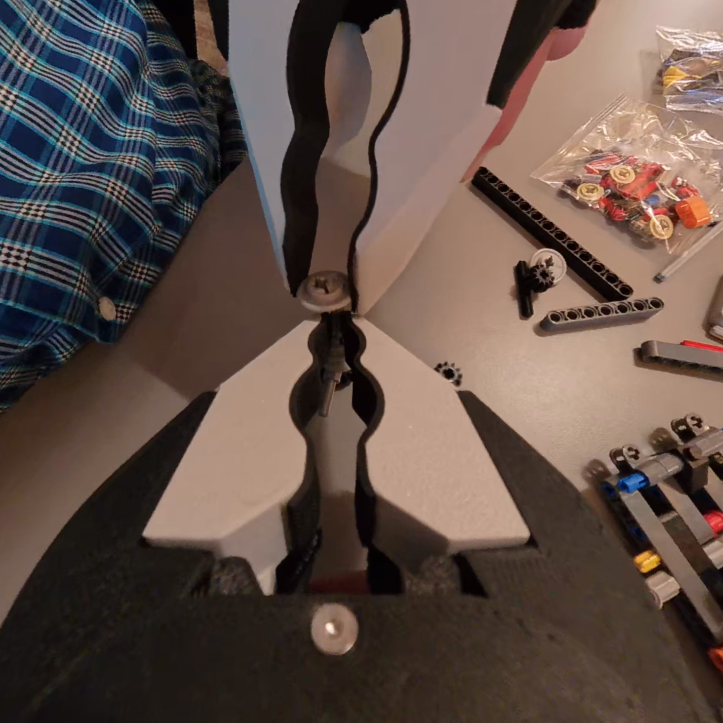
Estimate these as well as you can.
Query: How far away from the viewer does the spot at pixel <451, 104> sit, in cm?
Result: 8.4cm
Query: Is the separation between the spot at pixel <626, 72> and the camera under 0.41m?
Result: Yep
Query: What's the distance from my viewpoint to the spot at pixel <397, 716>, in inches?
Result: 1.7in
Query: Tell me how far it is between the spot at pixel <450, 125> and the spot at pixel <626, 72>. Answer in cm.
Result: 28.4cm
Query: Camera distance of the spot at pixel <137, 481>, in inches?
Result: 2.8in
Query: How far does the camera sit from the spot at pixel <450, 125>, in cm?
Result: 8.6cm
